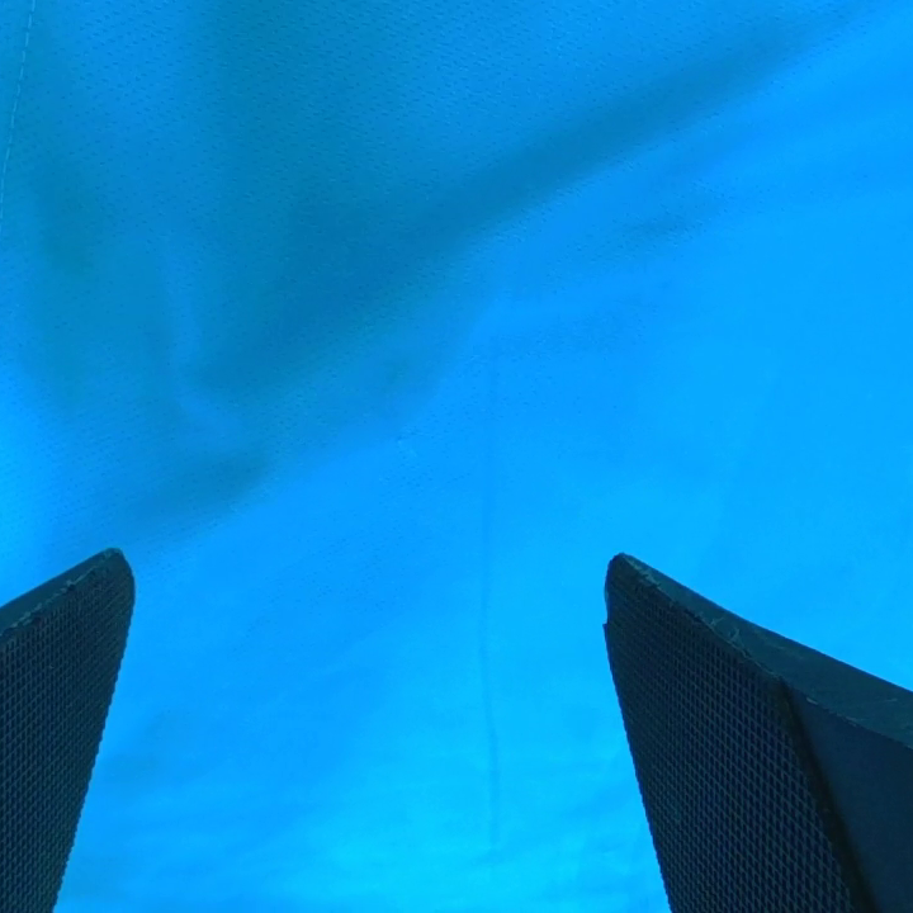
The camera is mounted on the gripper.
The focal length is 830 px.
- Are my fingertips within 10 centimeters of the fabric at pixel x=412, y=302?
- yes
